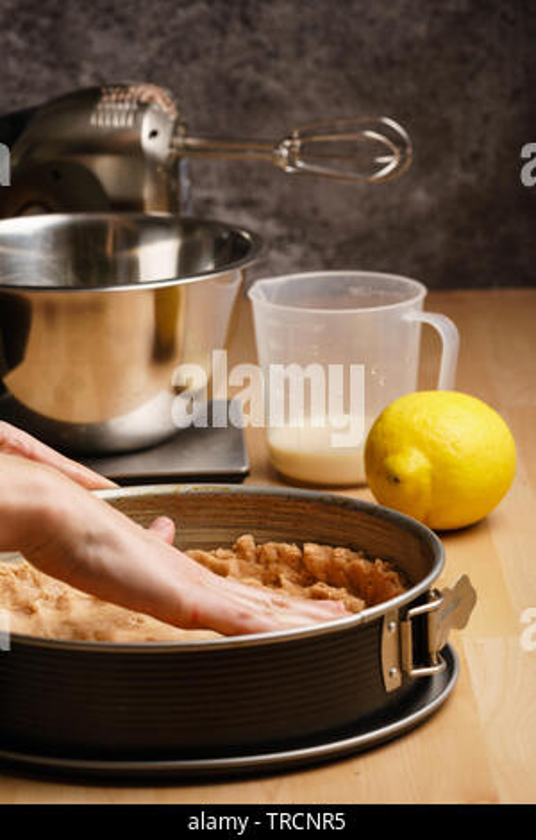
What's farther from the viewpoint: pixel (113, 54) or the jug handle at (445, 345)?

pixel (113, 54)

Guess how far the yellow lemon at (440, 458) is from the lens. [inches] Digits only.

39.9

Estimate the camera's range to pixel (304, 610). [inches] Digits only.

33.2

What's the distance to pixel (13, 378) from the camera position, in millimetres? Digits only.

1094

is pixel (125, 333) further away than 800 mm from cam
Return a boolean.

true

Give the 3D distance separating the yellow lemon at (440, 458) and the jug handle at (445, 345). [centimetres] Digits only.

10.1

